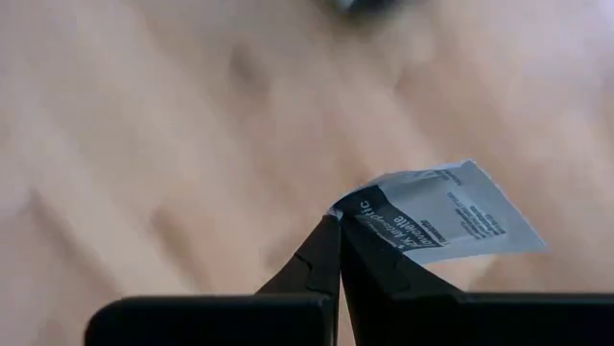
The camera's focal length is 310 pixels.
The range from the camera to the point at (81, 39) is 7.8 in.
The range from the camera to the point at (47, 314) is 8.6 in.
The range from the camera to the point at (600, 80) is 8.8 in.
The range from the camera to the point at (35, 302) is 8.6 in.
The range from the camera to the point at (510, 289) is 9.2 in.
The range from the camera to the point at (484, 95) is 8.6 in.
